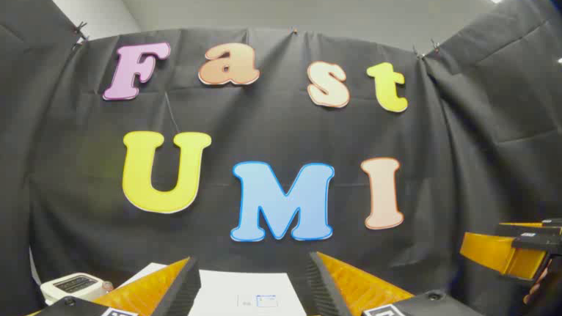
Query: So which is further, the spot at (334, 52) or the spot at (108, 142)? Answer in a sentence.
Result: Between the spot at (334, 52) and the spot at (108, 142), the more distant from the lens is the spot at (334, 52).
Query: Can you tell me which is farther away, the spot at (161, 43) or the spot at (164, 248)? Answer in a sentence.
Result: Comparing the spot at (164, 248) and the spot at (161, 43), the more distant object is the spot at (161, 43).
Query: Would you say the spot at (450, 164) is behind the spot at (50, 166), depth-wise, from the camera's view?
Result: yes
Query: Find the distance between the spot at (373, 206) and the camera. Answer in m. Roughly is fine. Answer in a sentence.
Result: The spot at (373, 206) lies at roughly 0.83 m from the camera.
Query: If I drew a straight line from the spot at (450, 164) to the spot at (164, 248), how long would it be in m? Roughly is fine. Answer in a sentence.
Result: The spot at (450, 164) and the spot at (164, 248) sit about 1.24 m from each other.
